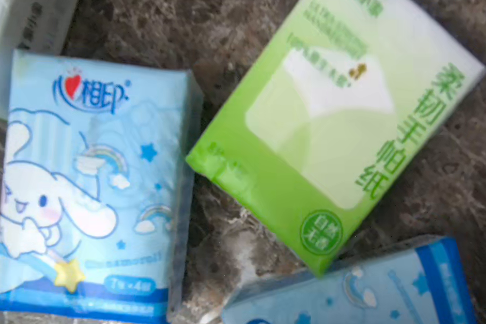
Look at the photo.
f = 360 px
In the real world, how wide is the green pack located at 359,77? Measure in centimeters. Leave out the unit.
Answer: 6.9
